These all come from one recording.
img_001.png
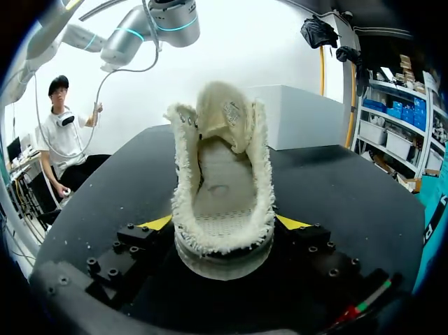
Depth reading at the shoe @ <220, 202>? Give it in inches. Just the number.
5.4
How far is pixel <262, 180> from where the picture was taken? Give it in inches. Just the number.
3.7
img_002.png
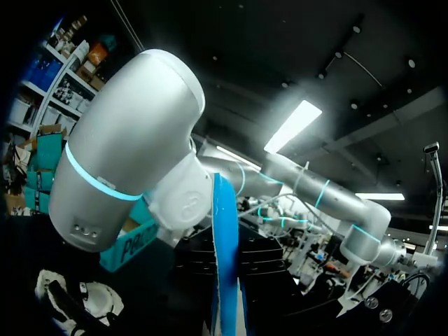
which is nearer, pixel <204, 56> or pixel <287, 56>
pixel <287, 56>
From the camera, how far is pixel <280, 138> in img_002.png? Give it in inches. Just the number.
94.8
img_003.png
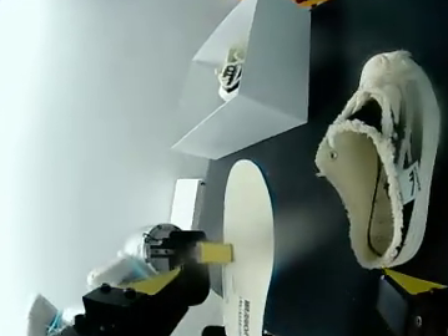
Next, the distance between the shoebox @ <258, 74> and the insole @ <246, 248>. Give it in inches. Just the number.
10.7
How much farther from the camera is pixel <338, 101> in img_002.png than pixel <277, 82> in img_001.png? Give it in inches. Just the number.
9.5
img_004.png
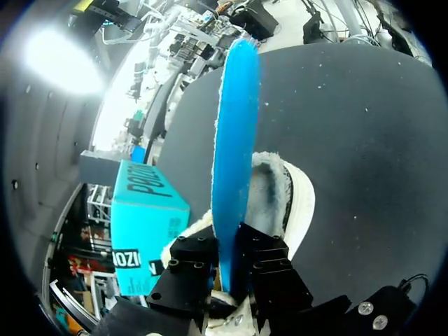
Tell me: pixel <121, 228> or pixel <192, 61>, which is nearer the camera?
pixel <121, 228>
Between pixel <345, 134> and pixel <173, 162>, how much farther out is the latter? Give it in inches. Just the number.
12.4
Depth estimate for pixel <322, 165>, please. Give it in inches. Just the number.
4.8
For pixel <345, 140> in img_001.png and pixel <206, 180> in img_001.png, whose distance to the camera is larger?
pixel <345, 140> in img_001.png
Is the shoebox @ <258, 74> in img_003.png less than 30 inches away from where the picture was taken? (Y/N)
Y
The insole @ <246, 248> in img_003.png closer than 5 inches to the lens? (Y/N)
N
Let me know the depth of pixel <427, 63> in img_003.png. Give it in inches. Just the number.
9.4
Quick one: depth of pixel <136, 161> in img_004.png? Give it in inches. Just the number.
44.8
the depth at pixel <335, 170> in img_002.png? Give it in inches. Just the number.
129.3
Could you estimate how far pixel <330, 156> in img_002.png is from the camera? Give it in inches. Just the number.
115.7
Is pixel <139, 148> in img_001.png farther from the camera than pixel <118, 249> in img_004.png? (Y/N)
Y
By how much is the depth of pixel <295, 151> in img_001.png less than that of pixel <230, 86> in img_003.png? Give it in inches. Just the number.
13.1
